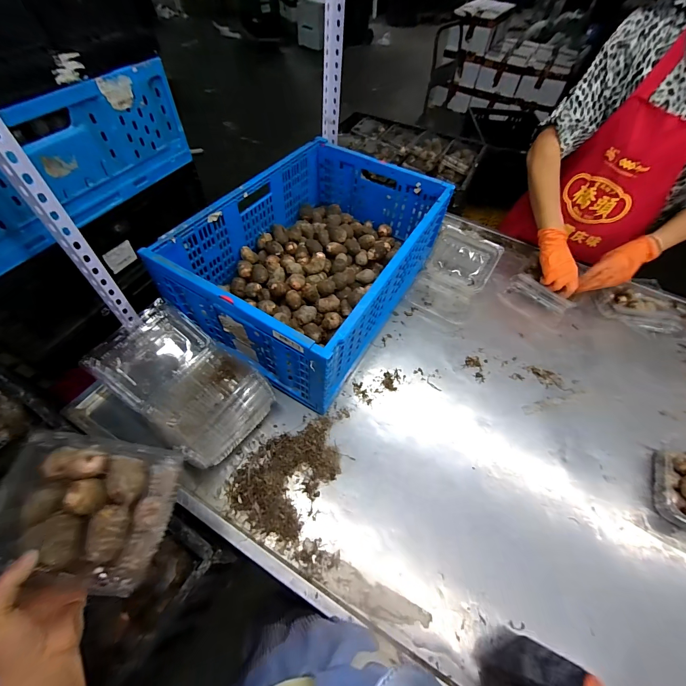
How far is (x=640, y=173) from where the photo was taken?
73.1cm

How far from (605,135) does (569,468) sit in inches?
30.33

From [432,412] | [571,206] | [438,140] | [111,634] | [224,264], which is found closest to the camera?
[111,634]

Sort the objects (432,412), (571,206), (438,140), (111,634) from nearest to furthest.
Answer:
(111,634)
(432,412)
(571,206)
(438,140)

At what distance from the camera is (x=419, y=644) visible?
0.461 meters

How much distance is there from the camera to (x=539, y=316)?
79.2cm

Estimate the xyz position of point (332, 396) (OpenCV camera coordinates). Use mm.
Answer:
(-21, 110, 650)

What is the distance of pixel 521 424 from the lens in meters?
0.672

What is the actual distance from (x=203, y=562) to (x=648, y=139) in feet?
3.873

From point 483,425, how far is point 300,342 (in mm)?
435

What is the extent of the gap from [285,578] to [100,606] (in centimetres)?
26.4

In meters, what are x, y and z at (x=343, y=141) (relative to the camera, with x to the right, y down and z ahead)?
(0.002, -0.796, 1.249)

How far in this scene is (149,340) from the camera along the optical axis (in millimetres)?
596

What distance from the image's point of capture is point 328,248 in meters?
0.783

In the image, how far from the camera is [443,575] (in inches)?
20.07

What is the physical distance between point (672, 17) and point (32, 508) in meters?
1.321

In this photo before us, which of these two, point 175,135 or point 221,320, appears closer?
point 221,320

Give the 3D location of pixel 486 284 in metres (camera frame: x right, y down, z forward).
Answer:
(0.395, -0.161, 0.874)

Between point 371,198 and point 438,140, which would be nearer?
point 371,198

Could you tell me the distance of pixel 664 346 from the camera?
771mm

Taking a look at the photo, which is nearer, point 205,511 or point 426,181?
point 205,511

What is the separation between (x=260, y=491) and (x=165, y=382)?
0.259 meters

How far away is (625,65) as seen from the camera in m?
0.684
